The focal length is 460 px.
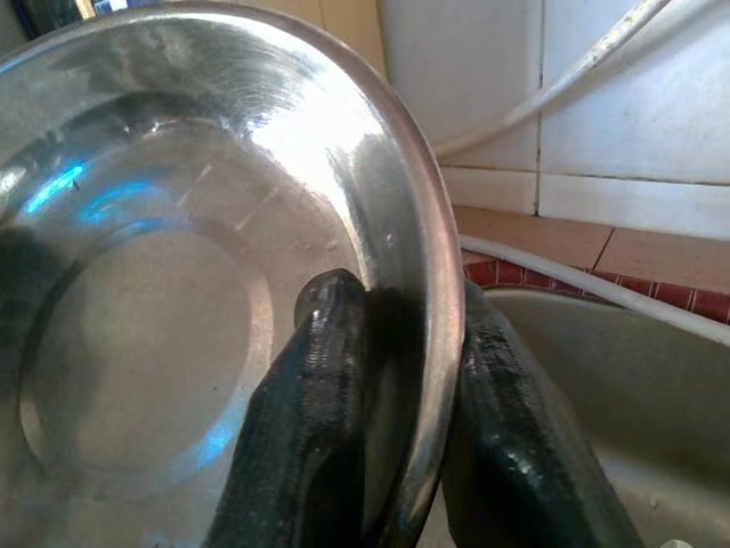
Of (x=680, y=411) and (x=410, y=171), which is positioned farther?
(x=680, y=411)

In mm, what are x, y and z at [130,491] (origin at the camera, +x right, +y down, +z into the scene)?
(-59, 58, 114)

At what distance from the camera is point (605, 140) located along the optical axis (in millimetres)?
314

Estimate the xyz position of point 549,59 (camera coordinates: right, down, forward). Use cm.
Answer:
(13.0, -14.1, 31.0)

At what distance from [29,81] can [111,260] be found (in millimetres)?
57

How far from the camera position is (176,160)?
0.143 m

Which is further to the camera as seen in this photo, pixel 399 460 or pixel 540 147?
pixel 540 147

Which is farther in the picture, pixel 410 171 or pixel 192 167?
pixel 192 167

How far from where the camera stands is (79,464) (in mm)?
122

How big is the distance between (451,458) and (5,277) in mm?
151

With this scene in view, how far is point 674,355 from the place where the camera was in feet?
0.843

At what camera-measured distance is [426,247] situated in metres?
0.075

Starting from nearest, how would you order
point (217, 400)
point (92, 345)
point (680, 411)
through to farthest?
point (217, 400) → point (92, 345) → point (680, 411)

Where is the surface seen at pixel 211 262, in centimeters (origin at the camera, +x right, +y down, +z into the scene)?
(-4.3, -0.1, 13.0)

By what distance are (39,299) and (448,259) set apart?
13.9 cm

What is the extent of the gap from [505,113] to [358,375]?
12.85 inches

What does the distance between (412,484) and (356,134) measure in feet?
0.238

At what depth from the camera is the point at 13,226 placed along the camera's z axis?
147mm

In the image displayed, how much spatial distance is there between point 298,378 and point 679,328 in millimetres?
264

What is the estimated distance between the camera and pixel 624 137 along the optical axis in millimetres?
306

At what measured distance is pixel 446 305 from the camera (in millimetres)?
70

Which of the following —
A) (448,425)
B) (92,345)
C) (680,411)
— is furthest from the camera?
(680,411)

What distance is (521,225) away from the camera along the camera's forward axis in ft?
1.186
